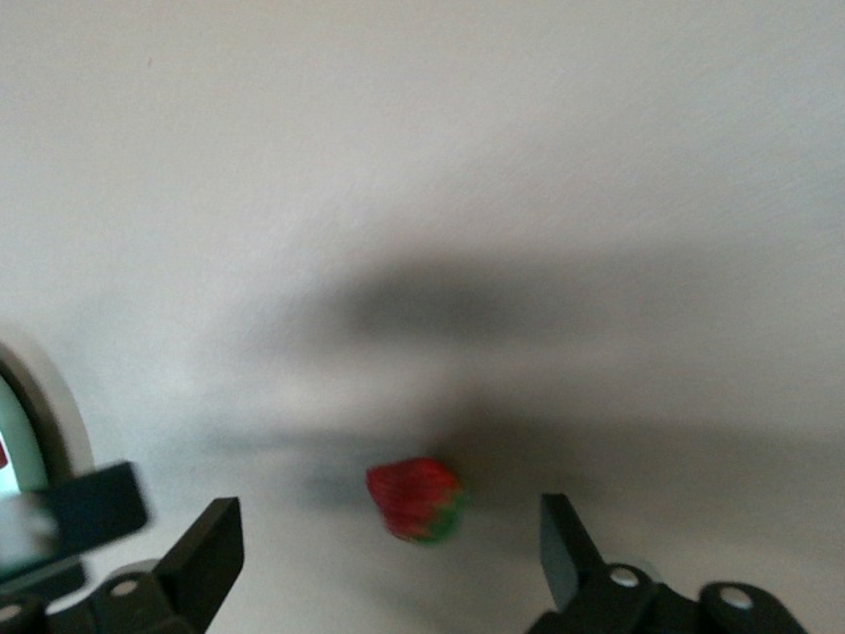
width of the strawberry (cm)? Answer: 4 cm.
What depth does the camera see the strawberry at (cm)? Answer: 20 cm.
